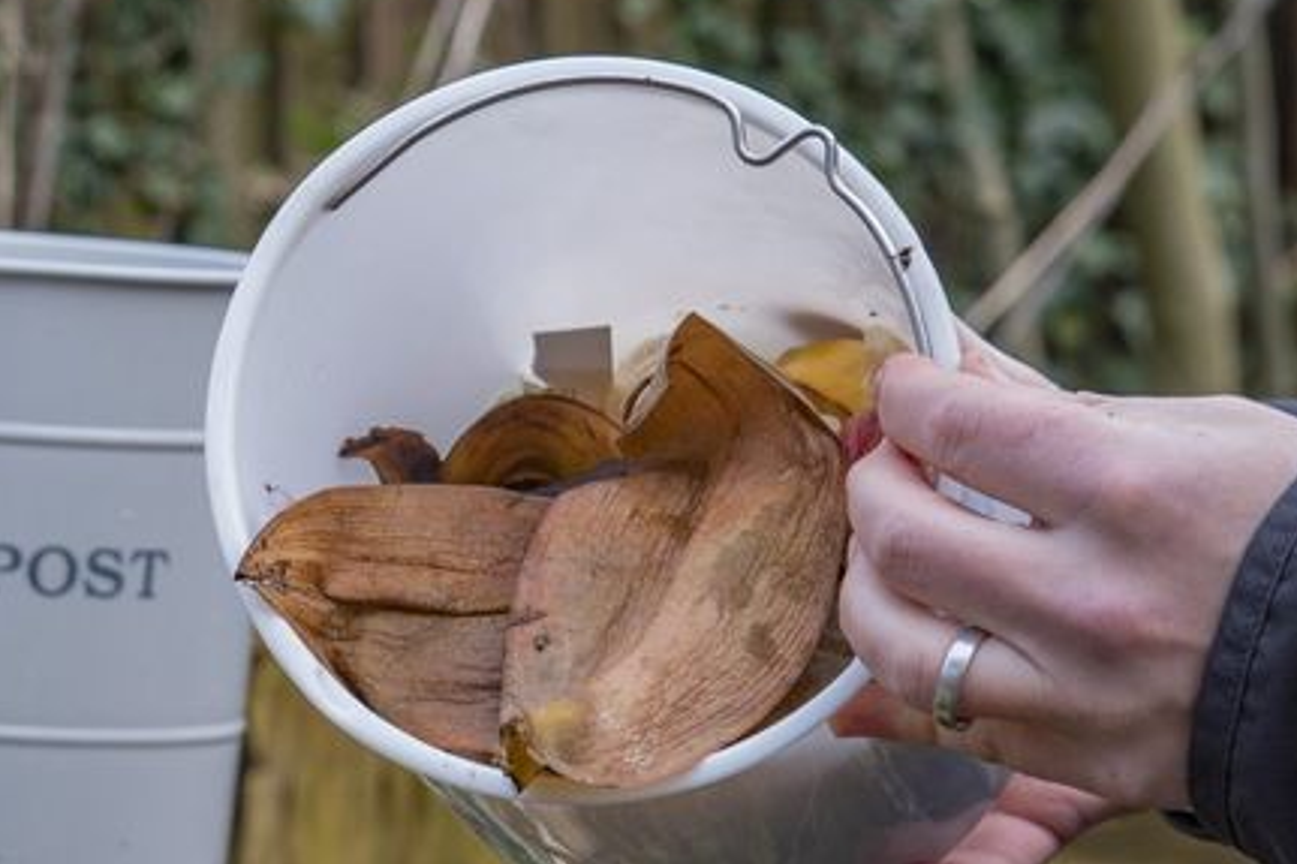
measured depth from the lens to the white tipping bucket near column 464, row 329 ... 140 cm.
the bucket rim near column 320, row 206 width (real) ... 19 cm.
